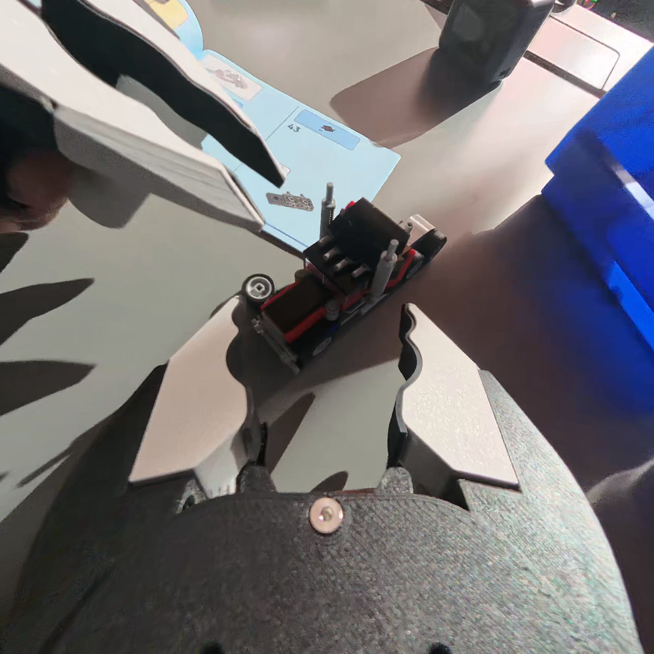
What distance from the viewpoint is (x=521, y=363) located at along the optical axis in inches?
7.05

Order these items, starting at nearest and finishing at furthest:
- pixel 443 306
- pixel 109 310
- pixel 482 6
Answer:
pixel 109 310
pixel 443 306
pixel 482 6

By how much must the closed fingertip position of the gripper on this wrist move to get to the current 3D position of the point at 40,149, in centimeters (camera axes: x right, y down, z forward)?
(-9.5, -4.5, -6.1)

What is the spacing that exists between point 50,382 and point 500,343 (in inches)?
10.33

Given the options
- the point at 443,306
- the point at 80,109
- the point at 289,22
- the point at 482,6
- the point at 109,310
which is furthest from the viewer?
the point at 289,22

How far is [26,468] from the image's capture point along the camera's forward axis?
0.423 ft

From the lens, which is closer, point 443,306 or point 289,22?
point 443,306

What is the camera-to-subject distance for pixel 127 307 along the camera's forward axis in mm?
160

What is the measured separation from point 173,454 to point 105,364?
12.0 cm

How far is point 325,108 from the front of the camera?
0.237m

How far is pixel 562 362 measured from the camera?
0.600ft

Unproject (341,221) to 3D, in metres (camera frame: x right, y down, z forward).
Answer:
(0.007, -0.051, 0.132)

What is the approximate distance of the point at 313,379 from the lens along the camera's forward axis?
16.0 centimetres

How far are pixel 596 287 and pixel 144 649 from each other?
29.4cm

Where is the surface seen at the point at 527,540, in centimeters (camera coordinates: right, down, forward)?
(3.8, 4.0, 5.1)

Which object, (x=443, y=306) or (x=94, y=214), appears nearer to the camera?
(x=94, y=214)

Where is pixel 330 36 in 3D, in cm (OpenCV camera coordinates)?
(0.4, -28.7, 27.2)

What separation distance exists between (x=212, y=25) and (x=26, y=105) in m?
0.288

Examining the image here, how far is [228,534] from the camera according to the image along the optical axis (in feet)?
0.156

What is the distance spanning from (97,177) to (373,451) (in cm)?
17.2

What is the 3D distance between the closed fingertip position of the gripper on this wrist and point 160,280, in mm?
102

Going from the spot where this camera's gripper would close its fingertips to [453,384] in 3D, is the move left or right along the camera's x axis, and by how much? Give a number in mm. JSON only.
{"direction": "right", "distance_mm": 41}

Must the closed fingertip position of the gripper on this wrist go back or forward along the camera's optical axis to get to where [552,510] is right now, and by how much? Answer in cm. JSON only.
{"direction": "back", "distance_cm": 9.7}

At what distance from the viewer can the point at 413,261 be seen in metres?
0.167

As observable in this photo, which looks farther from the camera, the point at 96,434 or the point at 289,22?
the point at 289,22

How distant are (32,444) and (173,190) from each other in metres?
0.141

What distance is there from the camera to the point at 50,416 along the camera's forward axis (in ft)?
0.450
